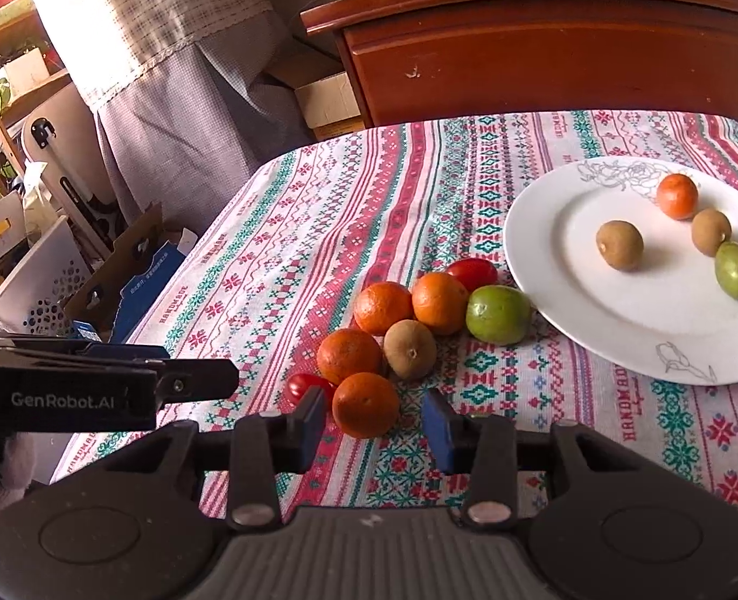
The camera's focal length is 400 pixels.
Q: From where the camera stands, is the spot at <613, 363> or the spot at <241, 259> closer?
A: Going with the spot at <613, 363>.
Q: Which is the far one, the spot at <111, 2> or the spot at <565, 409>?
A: The spot at <111, 2> is deeper.
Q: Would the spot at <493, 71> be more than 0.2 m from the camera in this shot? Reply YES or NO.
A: YES.
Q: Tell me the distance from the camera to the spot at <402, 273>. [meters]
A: 0.251 m from the camera.
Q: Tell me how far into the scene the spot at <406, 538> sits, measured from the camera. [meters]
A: 0.052 m, roughly.
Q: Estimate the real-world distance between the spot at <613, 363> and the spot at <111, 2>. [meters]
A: It comes to 0.693 m.
